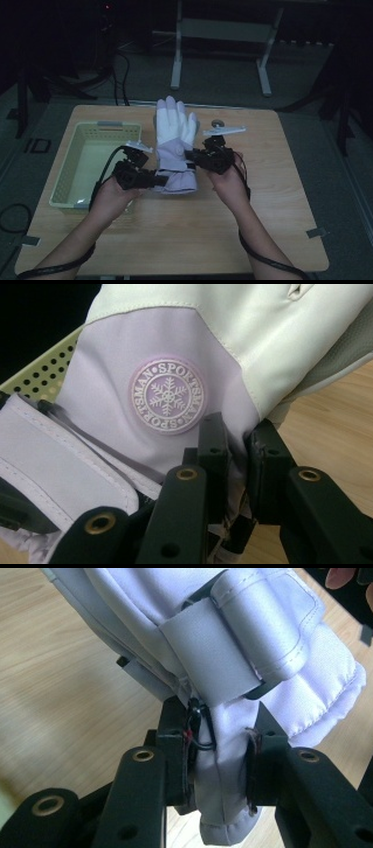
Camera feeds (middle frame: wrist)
1. Let's figure out how wide the round snowflake badge located at <168, 397> is.
2.9 cm
2. What's the depth to the round snowflake badge located at <168, 397>?
9.8 cm
